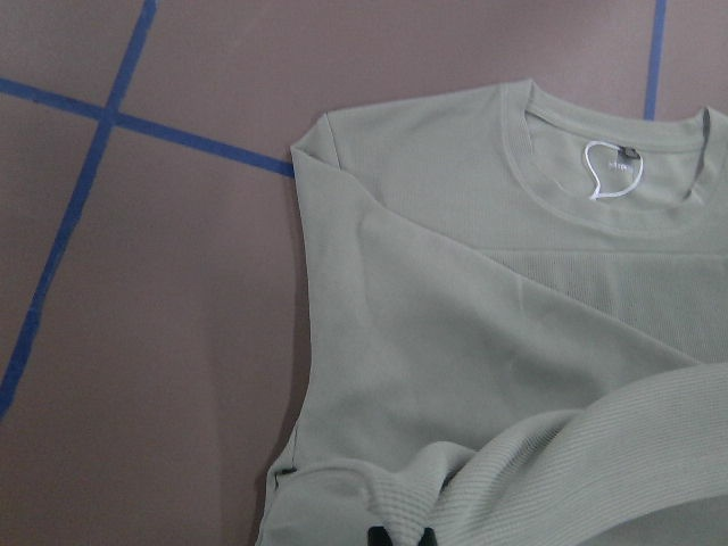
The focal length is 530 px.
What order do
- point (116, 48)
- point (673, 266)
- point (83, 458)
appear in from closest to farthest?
point (83, 458) → point (116, 48) → point (673, 266)

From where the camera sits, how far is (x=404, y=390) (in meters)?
0.362

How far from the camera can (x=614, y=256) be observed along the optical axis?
0.407 meters

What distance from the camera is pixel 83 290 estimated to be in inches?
13.43

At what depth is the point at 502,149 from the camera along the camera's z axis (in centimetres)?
40.8

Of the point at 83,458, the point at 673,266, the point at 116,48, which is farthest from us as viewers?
the point at 673,266

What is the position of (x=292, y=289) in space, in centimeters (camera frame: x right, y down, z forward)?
(-4.9, 0.9, 36.3)

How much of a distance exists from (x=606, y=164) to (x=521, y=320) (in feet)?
0.489

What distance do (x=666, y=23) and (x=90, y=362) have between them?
20.93 inches

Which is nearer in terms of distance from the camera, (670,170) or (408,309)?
(408,309)

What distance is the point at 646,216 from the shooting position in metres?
0.418

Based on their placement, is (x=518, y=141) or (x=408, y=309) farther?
(x=518, y=141)

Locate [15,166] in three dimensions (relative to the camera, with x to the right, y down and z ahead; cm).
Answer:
(-23.0, -7.2, 34.7)

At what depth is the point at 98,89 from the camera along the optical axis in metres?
0.366

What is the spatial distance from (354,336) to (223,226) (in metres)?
0.117

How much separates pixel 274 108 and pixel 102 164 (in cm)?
12.4

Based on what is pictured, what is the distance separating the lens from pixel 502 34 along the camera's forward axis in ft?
1.407

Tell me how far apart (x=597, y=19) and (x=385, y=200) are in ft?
0.830

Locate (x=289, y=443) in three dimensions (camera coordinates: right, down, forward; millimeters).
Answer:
(-49, 109, 345)

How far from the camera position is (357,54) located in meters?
0.404

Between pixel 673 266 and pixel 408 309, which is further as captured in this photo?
pixel 673 266

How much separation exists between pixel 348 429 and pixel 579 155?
27.6 centimetres

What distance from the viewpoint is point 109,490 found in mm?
323
